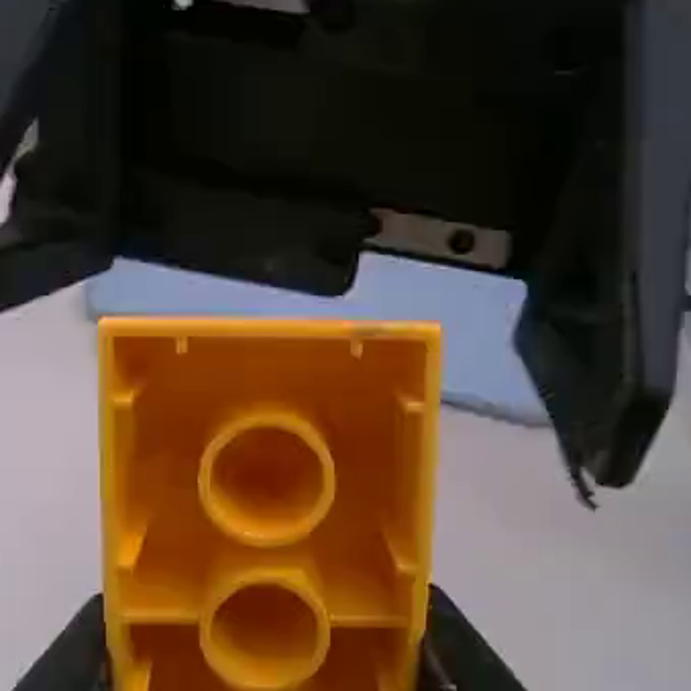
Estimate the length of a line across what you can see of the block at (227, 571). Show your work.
Actual size ≈ 3.2 cm
Edge pixels: (104, 571), (429, 571)
Size in pixels = 429 − 104 = 325 px
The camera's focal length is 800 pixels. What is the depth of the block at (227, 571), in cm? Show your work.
Distance = focal length × actual size ÷ size in pixels = 800 × 3.2 ÷ 325 = 7.9 cm
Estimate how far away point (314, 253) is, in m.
0.161
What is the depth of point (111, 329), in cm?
7.8
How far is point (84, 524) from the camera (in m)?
0.446
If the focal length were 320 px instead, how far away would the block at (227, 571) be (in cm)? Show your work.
Distance = focal length × actual size ÷ size in pixels = 320 × 3.2 ÷ 325 = 3.2 cm
